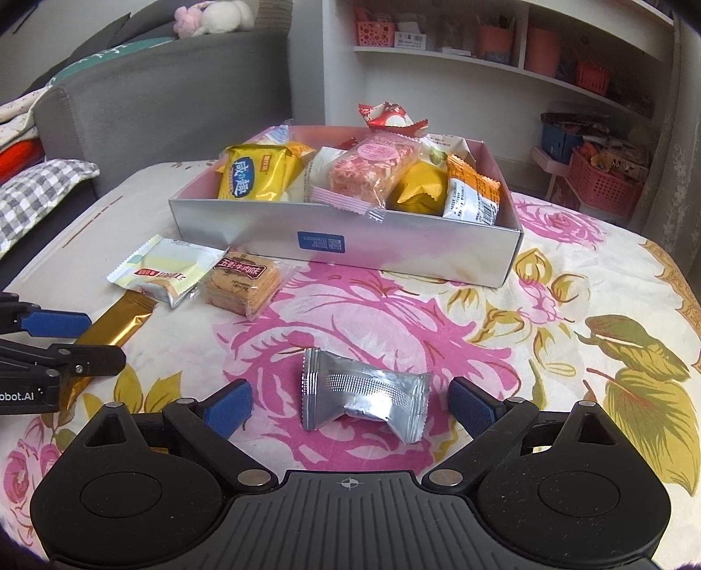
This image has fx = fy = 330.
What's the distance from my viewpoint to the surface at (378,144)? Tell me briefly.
Depth: 20.9 centimeters.
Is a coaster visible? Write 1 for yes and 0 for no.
0
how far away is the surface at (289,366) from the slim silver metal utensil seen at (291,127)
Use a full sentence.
I don't see any slim silver metal utensil in this image.
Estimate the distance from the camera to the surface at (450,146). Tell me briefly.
26.9 centimeters.
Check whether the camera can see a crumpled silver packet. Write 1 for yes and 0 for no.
1
